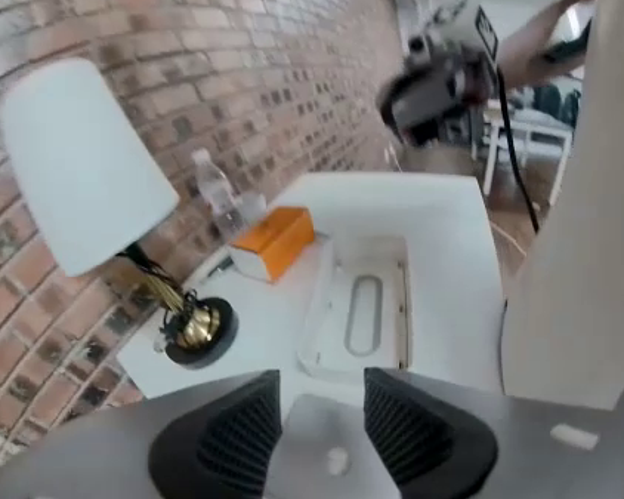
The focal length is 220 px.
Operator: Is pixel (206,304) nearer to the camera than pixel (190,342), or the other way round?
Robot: pixel (190,342)
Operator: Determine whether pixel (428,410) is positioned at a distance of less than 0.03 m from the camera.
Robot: no
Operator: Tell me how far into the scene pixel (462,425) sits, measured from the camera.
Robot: ~0.048 m
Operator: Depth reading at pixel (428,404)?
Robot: ~0.065 m
